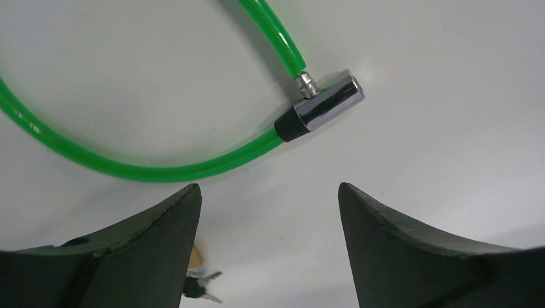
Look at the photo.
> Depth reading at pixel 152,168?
231 mm
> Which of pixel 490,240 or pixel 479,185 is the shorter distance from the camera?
pixel 479,185
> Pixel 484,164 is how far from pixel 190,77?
218 mm
